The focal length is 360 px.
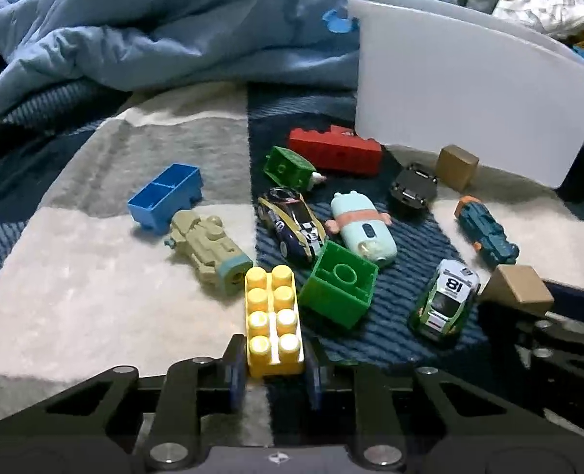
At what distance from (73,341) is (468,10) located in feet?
1.64

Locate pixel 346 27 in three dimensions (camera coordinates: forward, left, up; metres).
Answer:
(0.300, -0.053, 0.200)

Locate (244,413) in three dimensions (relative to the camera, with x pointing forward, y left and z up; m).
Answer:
(0.134, 0.019, -0.072)

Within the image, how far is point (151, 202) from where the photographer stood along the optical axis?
8.77 inches

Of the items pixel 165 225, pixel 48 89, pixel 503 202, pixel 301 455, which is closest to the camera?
pixel 301 455

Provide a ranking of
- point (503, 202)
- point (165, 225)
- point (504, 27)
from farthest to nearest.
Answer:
point (504, 27), point (503, 202), point (165, 225)

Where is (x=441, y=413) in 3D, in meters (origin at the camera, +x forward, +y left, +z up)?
(0.069, -0.034, -0.039)

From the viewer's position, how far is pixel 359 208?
23.1cm

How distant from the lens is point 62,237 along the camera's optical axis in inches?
8.00

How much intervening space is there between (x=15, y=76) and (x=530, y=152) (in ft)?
1.74

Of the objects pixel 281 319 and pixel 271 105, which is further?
pixel 271 105

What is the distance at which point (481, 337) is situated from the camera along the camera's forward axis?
0.17 m

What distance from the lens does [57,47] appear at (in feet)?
0.96

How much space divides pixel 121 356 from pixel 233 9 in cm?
32.9

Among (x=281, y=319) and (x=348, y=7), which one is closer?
(x=281, y=319)

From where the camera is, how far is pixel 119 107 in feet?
1.19

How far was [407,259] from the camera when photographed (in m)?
0.22

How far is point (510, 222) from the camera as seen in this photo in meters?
0.26

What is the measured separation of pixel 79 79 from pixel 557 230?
1.627ft

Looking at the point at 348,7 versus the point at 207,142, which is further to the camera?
the point at 207,142

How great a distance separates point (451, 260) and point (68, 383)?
0.752ft

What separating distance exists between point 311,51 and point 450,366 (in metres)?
0.37

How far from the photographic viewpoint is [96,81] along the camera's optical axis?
0.33 metres
